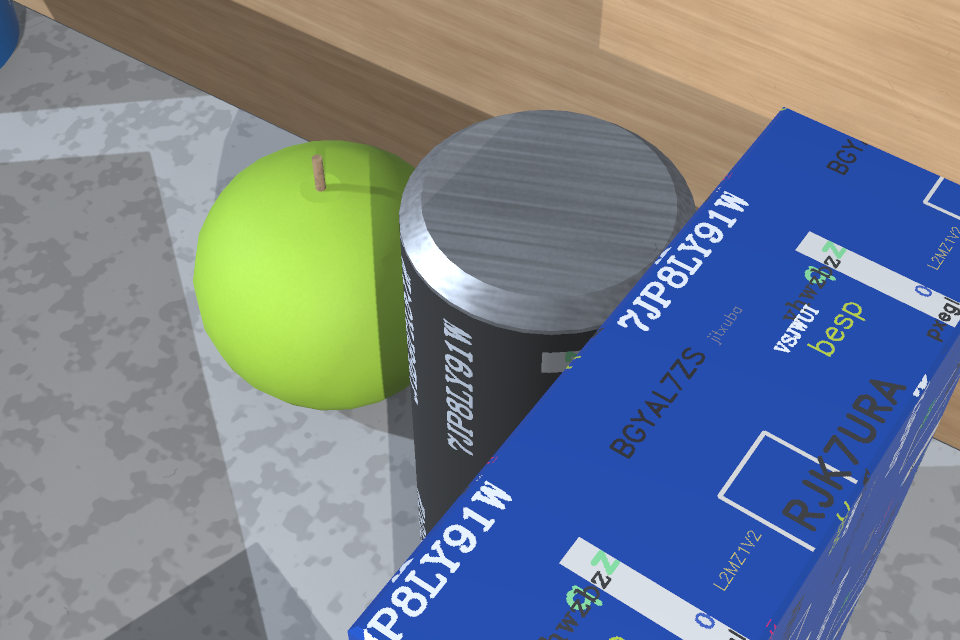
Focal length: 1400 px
Could you tell me how far apart the surface at (7, 120) and the surface at (149, 287) really are (millimeters)? 90 mm
Give the depth of the surface at (7, 120) relative to the camera. In millimeters, please. 451 mm
How long would a straight line from the surface at (177, 389) to the surface at (533, 97) be (millimeters)? 571 mm
Find the distance between the surface at (131, 220) and the surface at (732, 155). In millimeters, please. 506 mm
For this image, determine the depth of the surface at (533, 97). In millimeters, please. 918 mm
Distance from camera: which is greater, the surface at (131, 220) or the surface at (732, 155)? the surface at (732, 155)
What depth does the camera see the surface at (227, 486) at (millimeters)? 365 mm
Range to the surface at (149, 287) (millimeters)? 407 mm
